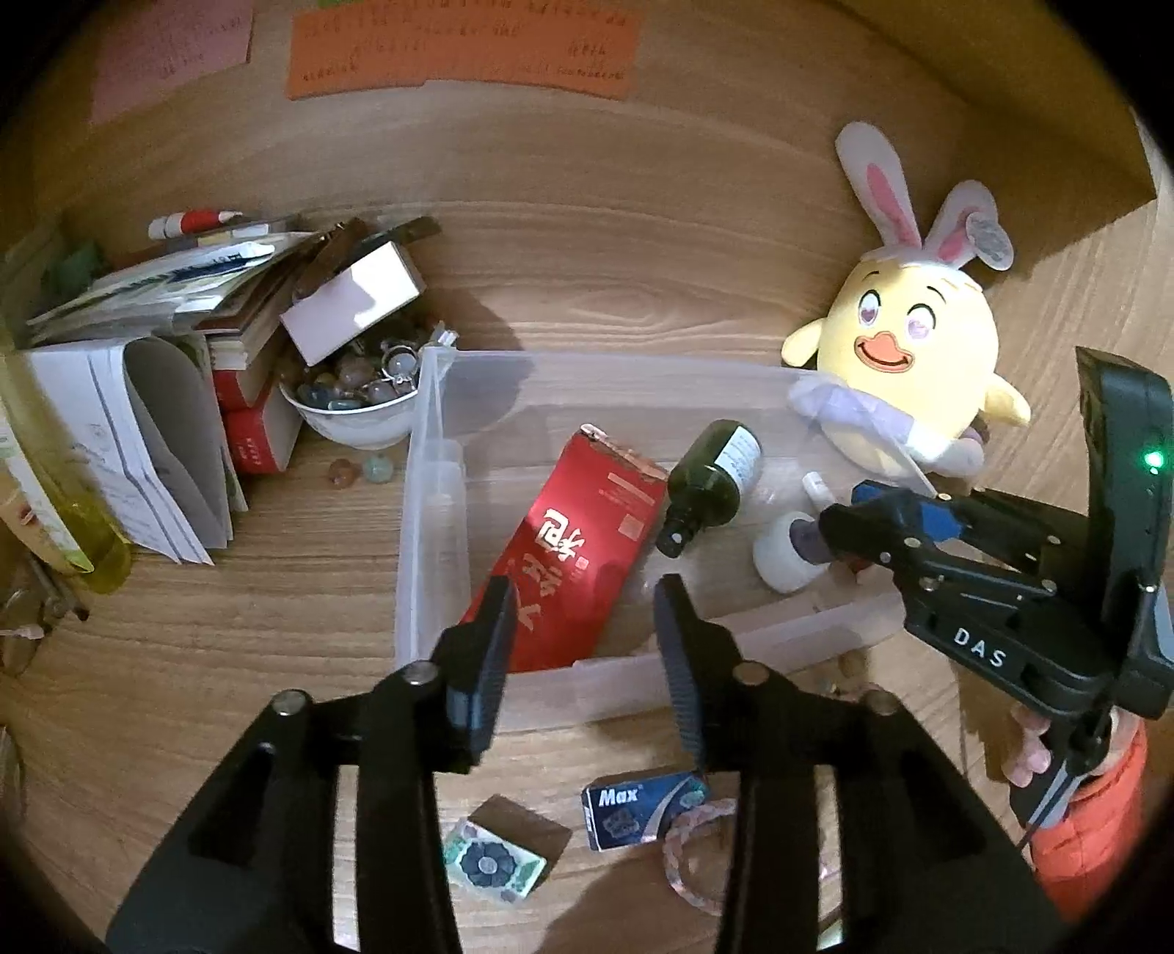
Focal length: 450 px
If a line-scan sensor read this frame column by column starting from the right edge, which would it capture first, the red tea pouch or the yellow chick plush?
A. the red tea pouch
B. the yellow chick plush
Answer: B. the yellow chick plush
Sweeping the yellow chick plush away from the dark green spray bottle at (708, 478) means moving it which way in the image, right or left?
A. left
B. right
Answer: B. right
